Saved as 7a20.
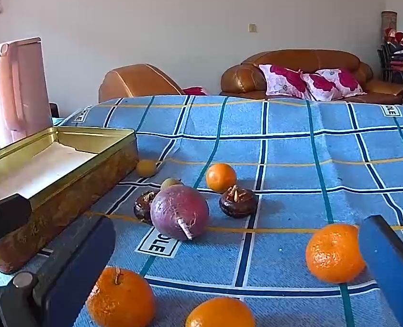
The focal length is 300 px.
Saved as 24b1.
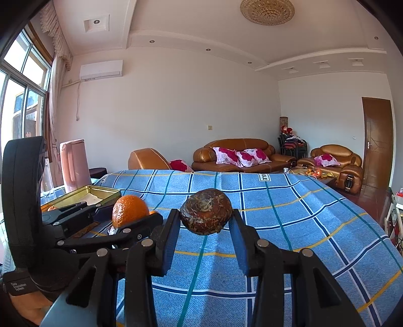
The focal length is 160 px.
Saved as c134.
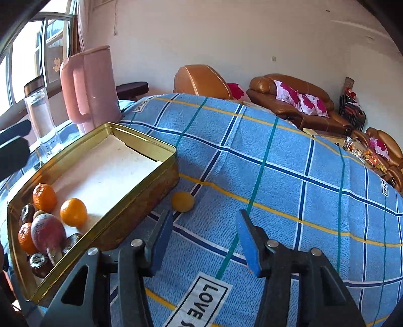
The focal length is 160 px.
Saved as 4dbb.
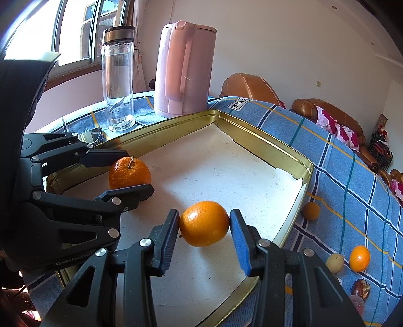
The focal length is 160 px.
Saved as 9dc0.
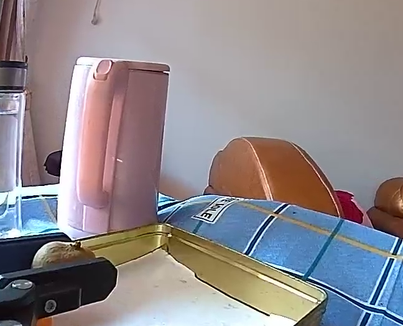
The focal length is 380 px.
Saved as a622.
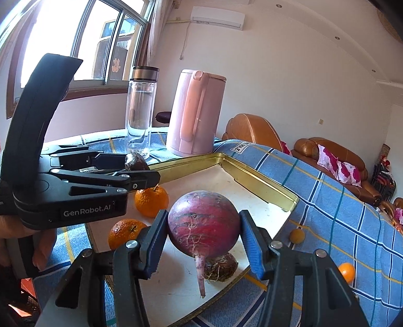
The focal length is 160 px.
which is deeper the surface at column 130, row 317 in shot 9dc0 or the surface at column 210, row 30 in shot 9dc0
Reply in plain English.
That would be the surface at column 210, row 30 in shot 9dc0.
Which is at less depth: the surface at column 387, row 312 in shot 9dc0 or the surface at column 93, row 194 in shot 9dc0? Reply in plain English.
I'd say the surface at column 387, row 312 in shot 9dc0.
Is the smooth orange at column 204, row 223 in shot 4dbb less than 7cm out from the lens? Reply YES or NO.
NO
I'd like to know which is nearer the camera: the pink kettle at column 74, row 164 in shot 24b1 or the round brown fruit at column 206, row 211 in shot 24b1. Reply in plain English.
That would be the round brown fruit.
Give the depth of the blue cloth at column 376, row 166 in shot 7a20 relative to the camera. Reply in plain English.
That's 35.5cm.
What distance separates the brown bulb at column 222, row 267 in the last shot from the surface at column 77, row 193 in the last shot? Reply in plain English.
It comes to 13.4cm.
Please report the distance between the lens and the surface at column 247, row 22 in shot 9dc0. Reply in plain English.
The surface at column 247, row 22 in shot 9dc0 sits about 244.8cm away.
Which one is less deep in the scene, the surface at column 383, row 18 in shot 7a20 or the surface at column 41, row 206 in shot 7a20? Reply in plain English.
It's the surface at column 41, row 206 in shot 7a20.
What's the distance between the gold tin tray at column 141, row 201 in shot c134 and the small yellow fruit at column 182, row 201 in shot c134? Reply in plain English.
Estimated: 4.9cm.
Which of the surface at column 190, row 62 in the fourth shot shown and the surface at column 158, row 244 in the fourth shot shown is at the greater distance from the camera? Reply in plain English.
the surface at column 190, row 62 in the fourth shot shown
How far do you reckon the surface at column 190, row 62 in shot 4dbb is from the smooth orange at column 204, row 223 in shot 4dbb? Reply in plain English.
About 29.2cm apart.
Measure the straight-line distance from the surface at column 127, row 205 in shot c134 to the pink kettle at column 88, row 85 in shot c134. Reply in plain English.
Just about 30.7cm.
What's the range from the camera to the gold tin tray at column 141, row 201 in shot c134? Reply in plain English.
15.9cm from the camera.
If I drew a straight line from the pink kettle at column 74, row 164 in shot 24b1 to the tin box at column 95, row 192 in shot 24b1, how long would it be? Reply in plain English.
I'd say 16.2cm.
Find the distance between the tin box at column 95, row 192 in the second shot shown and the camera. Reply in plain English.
Depth: 45.1cm.
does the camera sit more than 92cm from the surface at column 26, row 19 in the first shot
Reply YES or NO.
YES
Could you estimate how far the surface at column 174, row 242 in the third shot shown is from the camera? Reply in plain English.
Approximately 15.6cm.
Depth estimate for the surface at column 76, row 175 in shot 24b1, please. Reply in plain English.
Roughly 46.3cm.
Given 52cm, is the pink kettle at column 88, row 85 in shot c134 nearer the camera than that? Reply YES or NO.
YES
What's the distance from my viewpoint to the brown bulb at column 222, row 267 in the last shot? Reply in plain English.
12.5cm from the camera.
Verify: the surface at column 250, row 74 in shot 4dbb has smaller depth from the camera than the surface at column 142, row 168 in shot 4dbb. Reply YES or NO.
NO
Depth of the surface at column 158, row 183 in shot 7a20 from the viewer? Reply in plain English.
The surface at column 158, row 183 in shot 7a20 sits about 38.0cm away.
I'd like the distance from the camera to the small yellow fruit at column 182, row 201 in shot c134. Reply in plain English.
Somewhere near 18.1cm.
